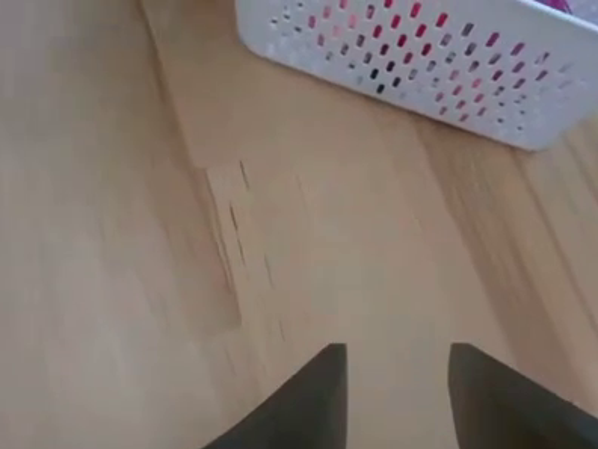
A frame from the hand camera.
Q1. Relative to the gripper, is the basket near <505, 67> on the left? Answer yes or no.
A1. no

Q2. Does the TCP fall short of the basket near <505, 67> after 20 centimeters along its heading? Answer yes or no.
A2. no

